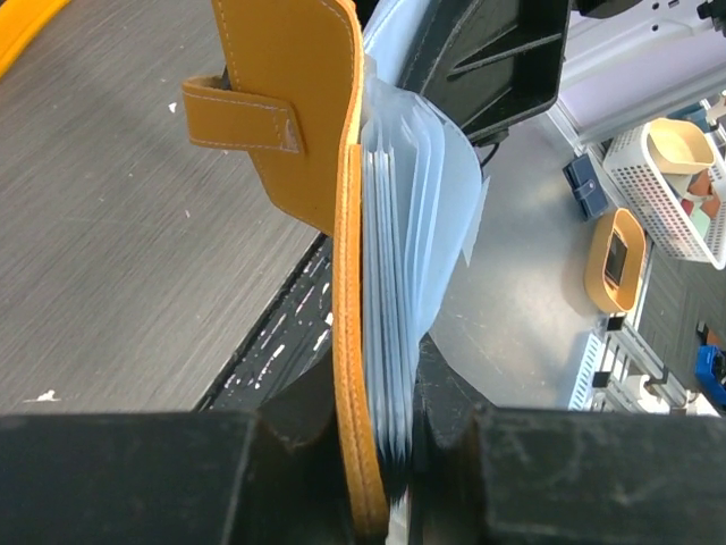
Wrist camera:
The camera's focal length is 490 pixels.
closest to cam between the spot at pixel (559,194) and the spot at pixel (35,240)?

spot at pixel (35,240)

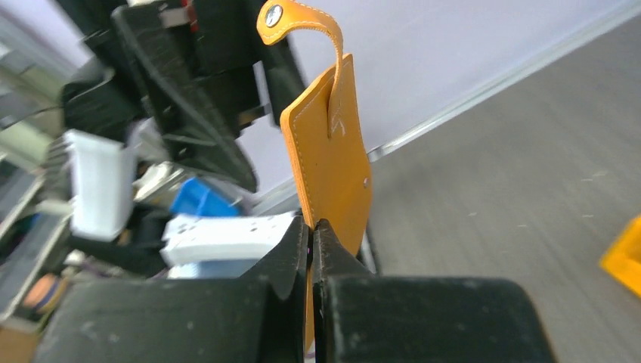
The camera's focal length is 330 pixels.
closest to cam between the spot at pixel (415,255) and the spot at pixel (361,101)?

spot at pixel (415,255)

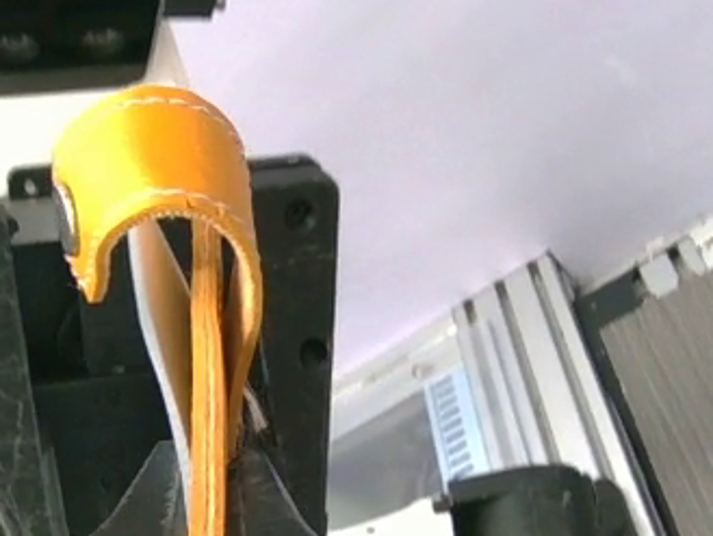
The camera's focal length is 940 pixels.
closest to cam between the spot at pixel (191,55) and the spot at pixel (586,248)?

spot at pixel (191,55)

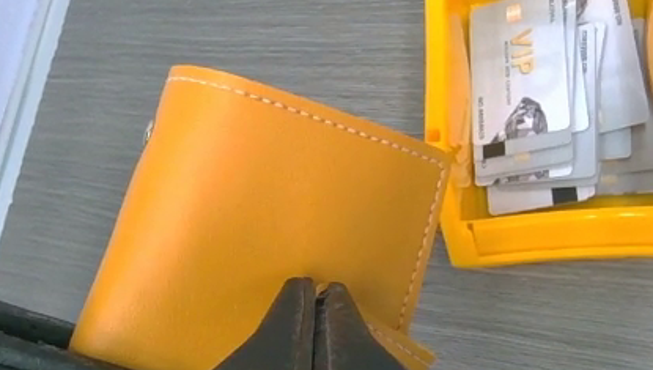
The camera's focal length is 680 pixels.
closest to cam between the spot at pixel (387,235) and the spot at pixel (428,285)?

spot at pixel (387,235)

